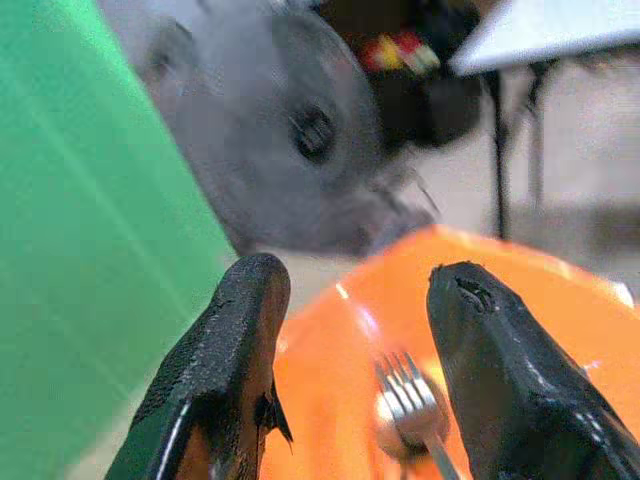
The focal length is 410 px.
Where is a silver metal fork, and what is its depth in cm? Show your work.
Pixel: (410, 397)
Endpoints: (397, 429), (442, 407)
Span in pixels = sqrt((442 - 397)^2 + (429 - 407)^2) = 50 px
Actual span: about 2.5 cm
Depth = focal length * actual span / span in pixels = 410 * 2.5 / 50 = 20.5 cm
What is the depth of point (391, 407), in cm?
21.4
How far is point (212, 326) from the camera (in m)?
0.07
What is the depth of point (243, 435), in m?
0.07
